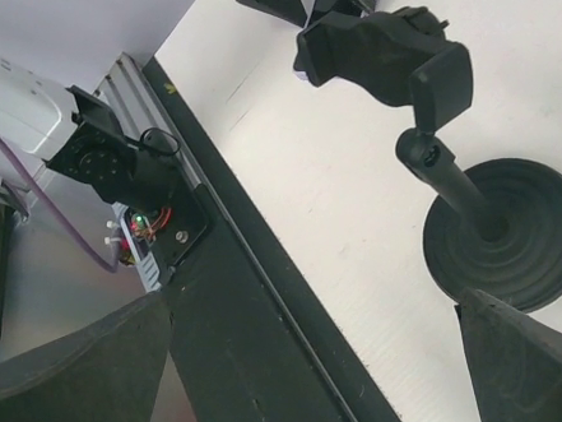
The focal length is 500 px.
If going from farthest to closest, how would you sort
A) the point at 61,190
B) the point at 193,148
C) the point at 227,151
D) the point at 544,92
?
the point at 61,190 > the point at 193,148 > the point at 227,151 > the point at 544,92

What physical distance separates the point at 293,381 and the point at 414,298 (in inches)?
4.86

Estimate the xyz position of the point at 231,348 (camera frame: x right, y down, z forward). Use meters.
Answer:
(-0.046, 0.128, 0.459)

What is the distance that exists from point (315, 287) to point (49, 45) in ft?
1.882

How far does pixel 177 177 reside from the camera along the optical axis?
23.03 inches

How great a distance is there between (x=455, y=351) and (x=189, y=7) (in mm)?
679

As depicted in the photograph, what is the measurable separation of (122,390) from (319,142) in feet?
1.284

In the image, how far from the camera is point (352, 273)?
0.410m

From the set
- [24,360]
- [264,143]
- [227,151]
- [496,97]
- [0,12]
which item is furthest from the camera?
[0,12]

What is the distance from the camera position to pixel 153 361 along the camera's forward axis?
0.441 ft

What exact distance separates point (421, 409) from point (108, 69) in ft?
2.298

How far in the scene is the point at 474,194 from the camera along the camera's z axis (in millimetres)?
274

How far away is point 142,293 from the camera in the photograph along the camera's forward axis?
0.577 m

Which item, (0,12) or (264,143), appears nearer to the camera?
(264,143)

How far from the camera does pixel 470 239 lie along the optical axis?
0.340 m

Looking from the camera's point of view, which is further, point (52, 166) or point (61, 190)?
point (61, 190)

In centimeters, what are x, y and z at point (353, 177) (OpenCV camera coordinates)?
(6.5, -2.9, 44.2)

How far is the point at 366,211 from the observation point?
0.421 m

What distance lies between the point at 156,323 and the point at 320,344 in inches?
11.37

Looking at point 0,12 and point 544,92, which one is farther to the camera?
point 0,12

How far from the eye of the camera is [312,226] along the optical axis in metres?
0.453

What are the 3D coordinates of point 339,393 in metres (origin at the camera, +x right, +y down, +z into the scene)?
(0.046, 0.143, 0.380)

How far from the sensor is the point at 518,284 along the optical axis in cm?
31.0
